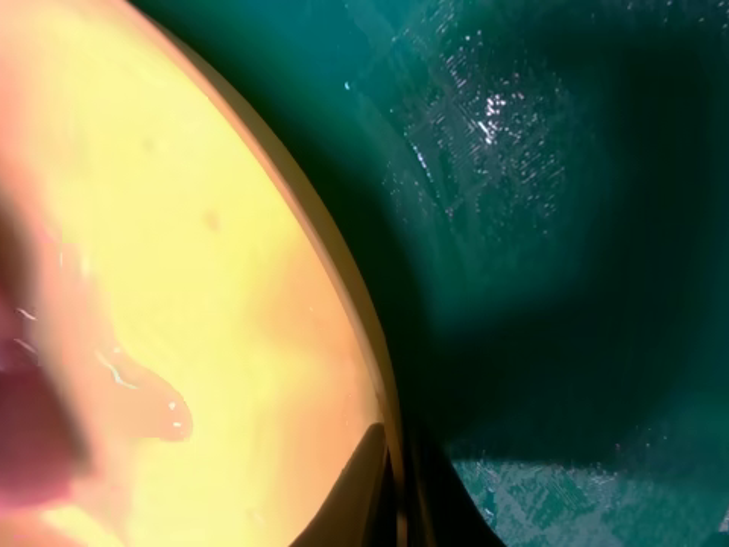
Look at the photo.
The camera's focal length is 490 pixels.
| Euclidean the spot at pixel (219,70)–the sponge at (11,438) (metres) | 0.112 |
| direct distance the spot at pixel (427,67)–the spot at pixel (398,417) (metres) | 0.063 |
| Distance (the spot at pixel (501,348), the spot at pixel (529,403)) (metres) | 0.012 |
| range the spot at pixel (538,177) to the spot at pixel (184,286) (metres) | 0.071 |
| estimated depth of the sponge at (11,438) (metres) | 0.134 |
| the spot at pixel (184,286) depth (from camera) (metres) | 0.102 |
| depth to the spot at pixel (398,417) (metres) | 0.096 |
| the spot at pixel (219,70) depth estimate (metres) | 0.089 |
